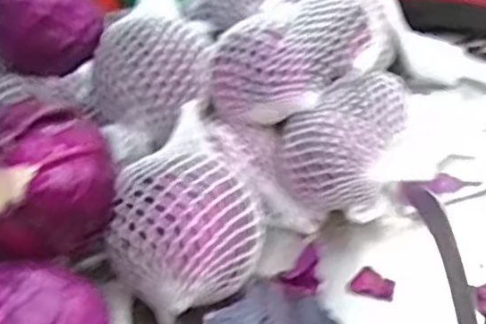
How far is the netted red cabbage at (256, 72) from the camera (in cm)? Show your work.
Edge pixels: (205, 91), (319, 91)
Physical size ≈ 11.7 cm
Size in pixels = 319 - 205 = 114 px
Focal length ≈ 650 px
Depth = focal length · physical size / size in pixels = 650 · 11.7 / 114 = 66.7 cm
